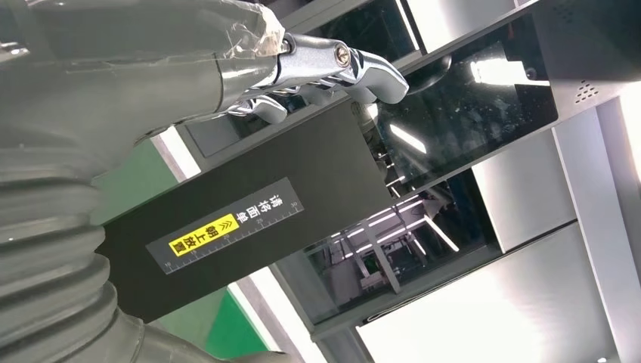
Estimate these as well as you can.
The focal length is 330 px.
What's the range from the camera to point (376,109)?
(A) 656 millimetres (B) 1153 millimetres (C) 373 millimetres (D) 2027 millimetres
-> (C) 373 millimetres
